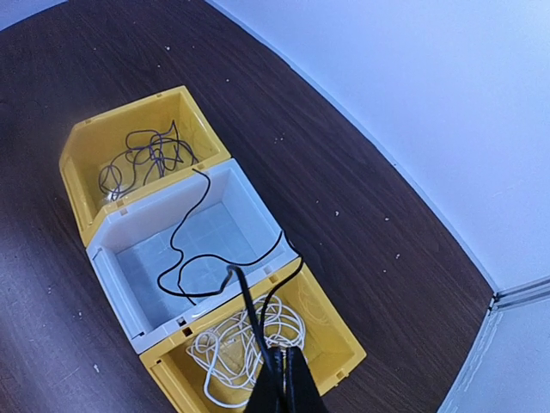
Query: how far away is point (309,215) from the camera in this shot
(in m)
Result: It's roughly 0.387 m from the lens.
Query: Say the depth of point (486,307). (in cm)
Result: Estimated at 41.4 cm.
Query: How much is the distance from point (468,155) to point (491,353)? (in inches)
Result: Looks like 13.7 in.
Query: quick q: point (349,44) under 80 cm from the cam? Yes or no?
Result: Yes
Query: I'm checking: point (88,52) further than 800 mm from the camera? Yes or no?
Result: No
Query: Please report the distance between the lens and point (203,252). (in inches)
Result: Maybe 12.7 in.
